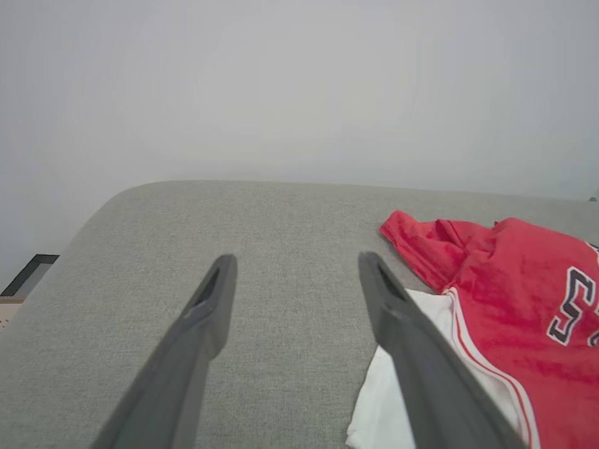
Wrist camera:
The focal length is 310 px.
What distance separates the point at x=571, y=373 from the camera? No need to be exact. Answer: 9 inches
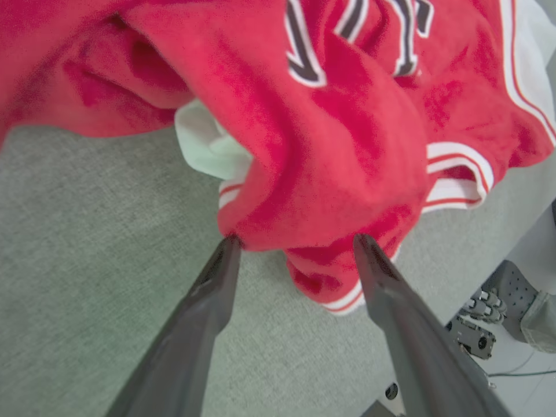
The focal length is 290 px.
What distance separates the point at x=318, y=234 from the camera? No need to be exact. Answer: 4 inches
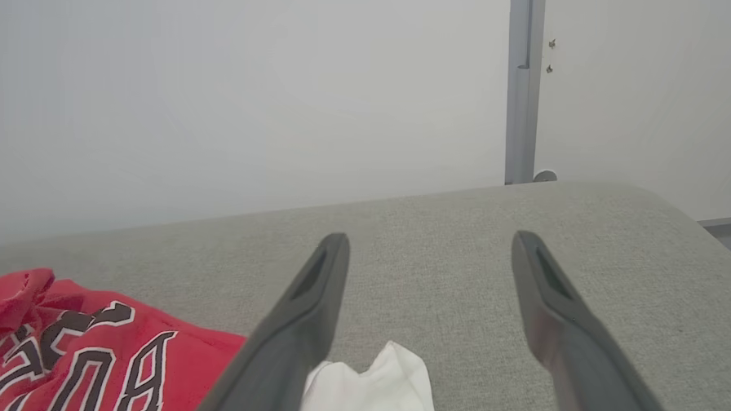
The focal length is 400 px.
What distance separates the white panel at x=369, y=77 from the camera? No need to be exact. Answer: 22 inches
